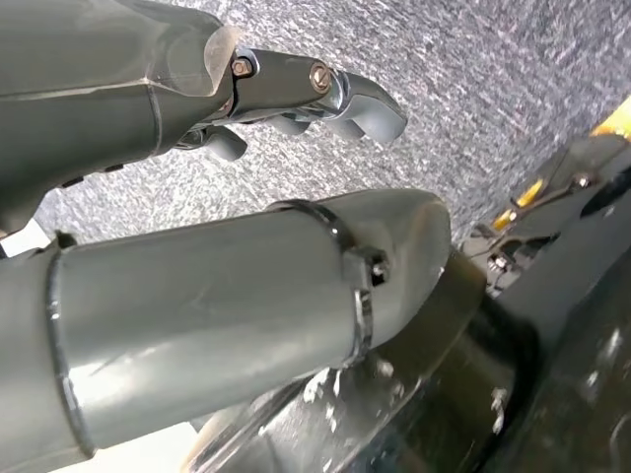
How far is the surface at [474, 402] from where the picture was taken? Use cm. 9.2
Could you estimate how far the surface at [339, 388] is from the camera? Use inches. 3.4
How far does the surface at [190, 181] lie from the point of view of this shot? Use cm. 93.7
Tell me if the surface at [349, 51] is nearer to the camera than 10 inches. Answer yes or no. no
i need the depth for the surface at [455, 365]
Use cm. 9.4
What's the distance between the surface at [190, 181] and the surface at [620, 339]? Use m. 0.917
